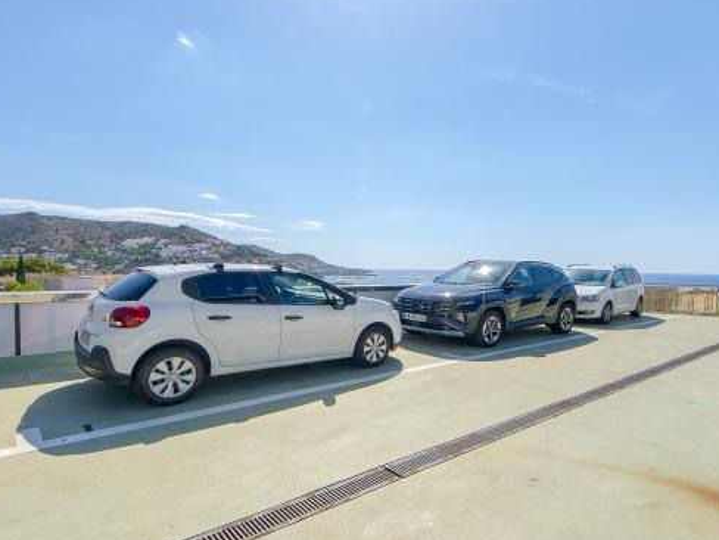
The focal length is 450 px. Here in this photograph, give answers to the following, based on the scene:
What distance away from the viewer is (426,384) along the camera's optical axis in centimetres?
546

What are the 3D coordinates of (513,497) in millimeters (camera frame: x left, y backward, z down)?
(-995, -2843, 1480)

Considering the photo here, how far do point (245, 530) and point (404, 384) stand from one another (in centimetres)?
319

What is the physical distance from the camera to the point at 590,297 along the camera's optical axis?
440 inches

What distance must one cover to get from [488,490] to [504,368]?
3624 mm

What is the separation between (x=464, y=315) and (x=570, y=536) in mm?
5109

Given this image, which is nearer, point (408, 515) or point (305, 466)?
point (408, 515)

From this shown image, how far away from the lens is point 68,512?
265cm

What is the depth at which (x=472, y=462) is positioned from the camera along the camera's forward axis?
132 inches

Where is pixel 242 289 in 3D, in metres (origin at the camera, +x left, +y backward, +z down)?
(1.32, -5.08, 0.24)

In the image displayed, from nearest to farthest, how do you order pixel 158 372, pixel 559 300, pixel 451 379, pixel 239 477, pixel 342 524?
pixel 342 524 < pixel 239 477 < pixel 158 372 < pixel 451 379 < pixel 559 300

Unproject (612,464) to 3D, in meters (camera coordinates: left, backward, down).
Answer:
(-1.93, -3.36, 1.49)

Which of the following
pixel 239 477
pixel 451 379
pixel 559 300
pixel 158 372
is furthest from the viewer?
pixel 559 300

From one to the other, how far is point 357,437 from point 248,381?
2.10 m

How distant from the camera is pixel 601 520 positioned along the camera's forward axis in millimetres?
2606

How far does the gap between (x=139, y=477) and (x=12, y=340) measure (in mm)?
4303

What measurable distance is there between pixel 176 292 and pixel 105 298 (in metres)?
0.79

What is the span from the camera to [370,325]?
6144 millimetres

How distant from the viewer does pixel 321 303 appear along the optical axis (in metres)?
5.73

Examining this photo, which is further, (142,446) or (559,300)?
(559,300)

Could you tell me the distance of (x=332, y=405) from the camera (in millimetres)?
4665

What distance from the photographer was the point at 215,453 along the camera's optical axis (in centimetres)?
348

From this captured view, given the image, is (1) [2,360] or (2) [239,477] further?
(1) [2,360]
